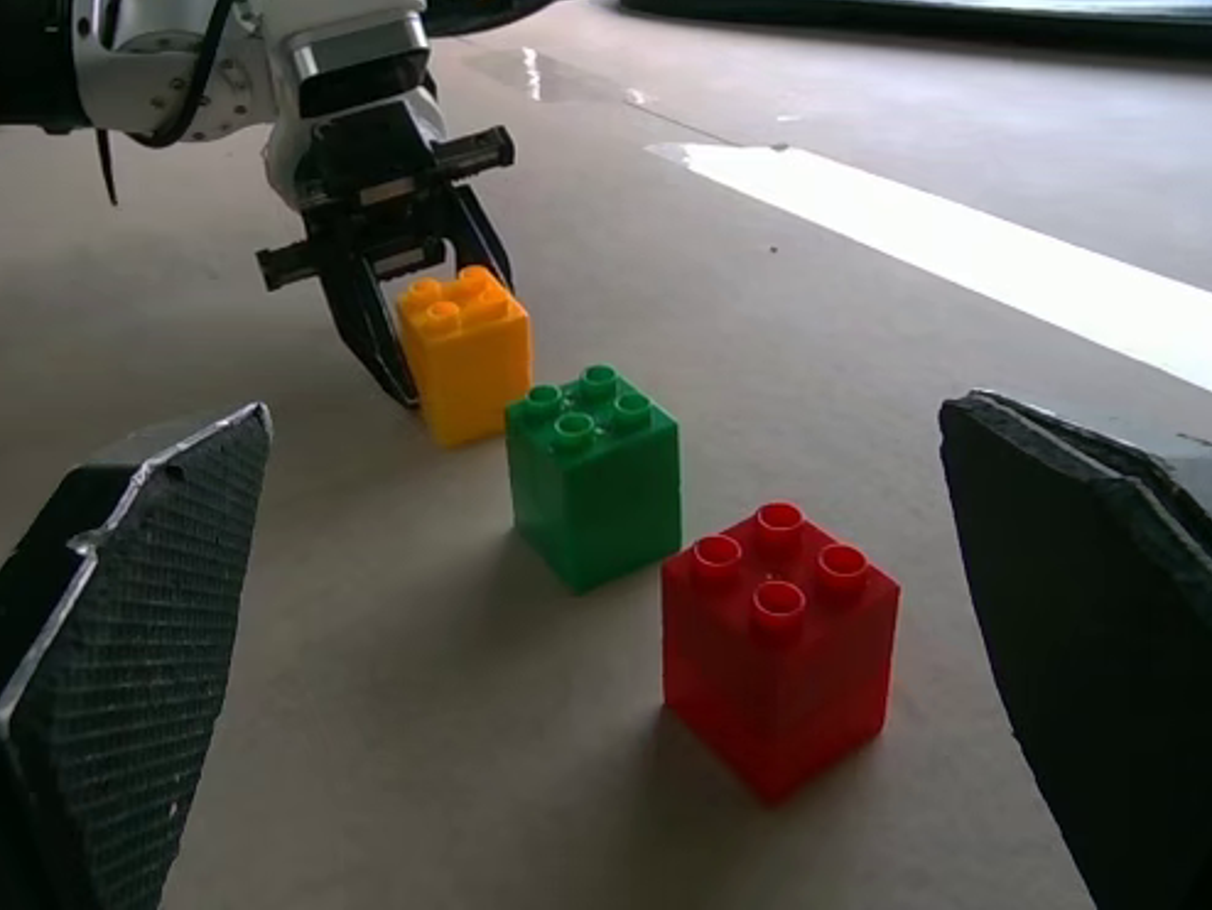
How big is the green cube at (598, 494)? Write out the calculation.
Actual span ≈ 4.8 cm
Edge pixels: (584, 375), (608, 579)
Apparent span = √((608 - 584)² + (579 - 375)²) = 205 px
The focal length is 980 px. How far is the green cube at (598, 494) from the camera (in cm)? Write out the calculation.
Distance = focal length · actual span / apparent span = 980 · 4.8 / 205 = 22.9 cm
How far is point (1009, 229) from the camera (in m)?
0.366
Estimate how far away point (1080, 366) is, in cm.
28.0
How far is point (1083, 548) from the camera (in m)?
0.073
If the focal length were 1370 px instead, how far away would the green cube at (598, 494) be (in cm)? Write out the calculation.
Distance = focal length · actual span / apparent span = 1370 · 4.8 / 205 = 32.1 cm
